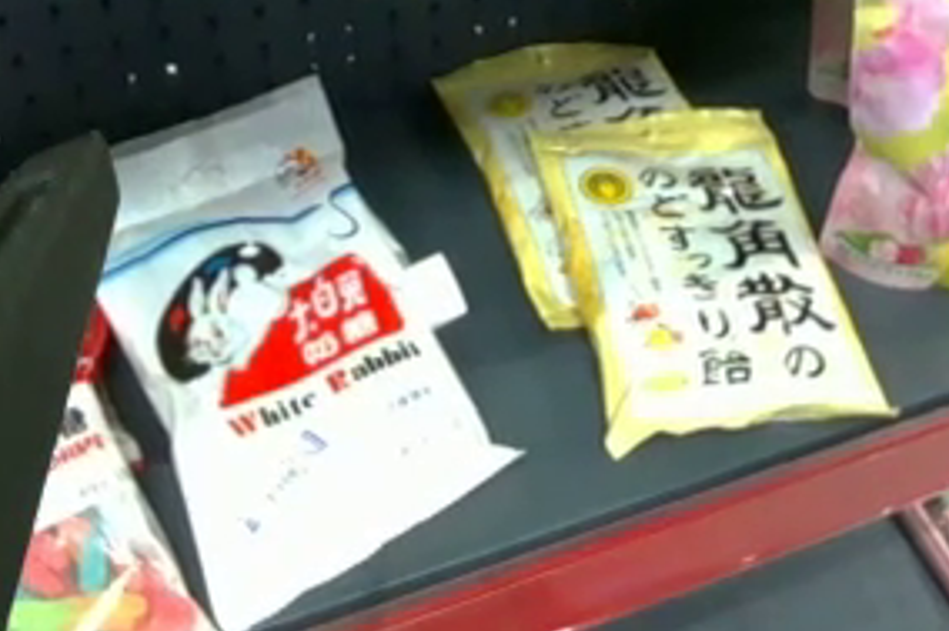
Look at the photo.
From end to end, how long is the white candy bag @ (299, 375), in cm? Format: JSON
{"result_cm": 22}
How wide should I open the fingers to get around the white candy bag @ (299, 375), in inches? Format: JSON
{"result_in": 5}
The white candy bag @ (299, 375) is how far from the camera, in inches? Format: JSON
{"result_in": 18}
